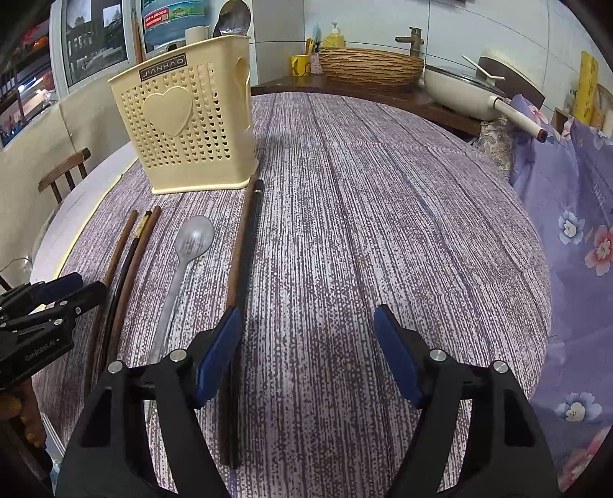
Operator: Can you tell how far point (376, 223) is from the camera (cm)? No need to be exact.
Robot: about 19 cm
